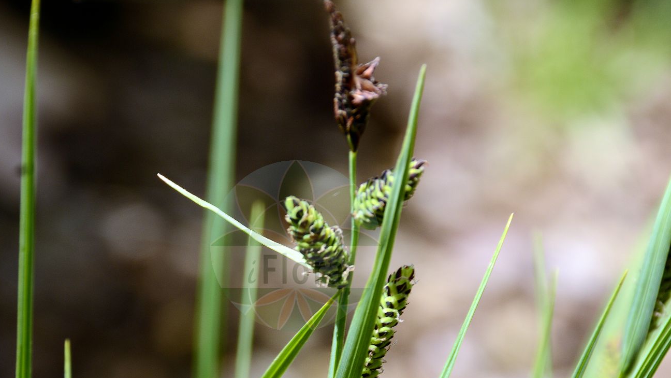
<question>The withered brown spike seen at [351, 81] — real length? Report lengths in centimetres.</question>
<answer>Around 1.8 cm, longest side.</answer>
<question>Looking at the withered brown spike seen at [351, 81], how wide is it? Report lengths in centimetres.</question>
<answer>0.6 cm or so.</answer>
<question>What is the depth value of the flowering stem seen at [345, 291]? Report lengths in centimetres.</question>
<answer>Somewhere near 8.2 cm.</answer>
